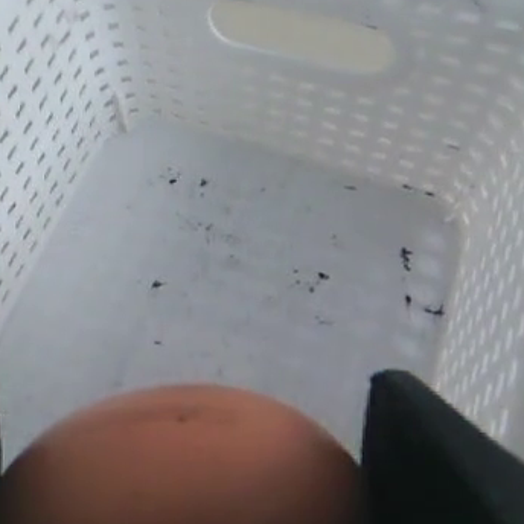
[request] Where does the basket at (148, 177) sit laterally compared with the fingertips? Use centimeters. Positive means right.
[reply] -1.0
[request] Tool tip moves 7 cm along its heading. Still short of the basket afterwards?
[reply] Yep.
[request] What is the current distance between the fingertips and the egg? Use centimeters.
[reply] 2.7
